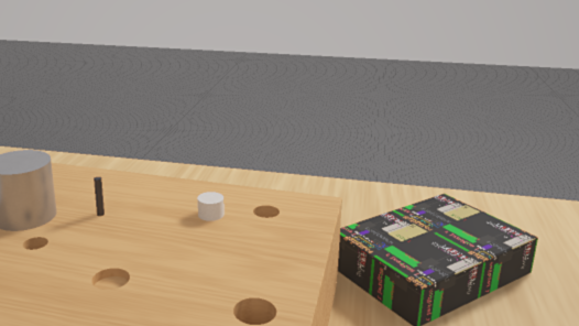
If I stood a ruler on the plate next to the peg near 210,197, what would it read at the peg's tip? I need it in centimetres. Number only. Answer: 1.1
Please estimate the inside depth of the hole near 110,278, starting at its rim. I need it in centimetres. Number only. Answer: 0.5
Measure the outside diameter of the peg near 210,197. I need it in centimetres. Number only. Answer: 1.5
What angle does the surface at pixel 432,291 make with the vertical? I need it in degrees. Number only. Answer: 1
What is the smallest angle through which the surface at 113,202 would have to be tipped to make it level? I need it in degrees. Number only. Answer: 0
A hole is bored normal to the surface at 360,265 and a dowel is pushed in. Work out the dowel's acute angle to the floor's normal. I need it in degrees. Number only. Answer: 90
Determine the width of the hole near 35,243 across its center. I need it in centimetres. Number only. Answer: 1.3
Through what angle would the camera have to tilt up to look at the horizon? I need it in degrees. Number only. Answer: 23
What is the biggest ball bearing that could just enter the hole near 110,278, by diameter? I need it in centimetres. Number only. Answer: 1.8
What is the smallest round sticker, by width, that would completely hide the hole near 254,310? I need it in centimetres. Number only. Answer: 1.9
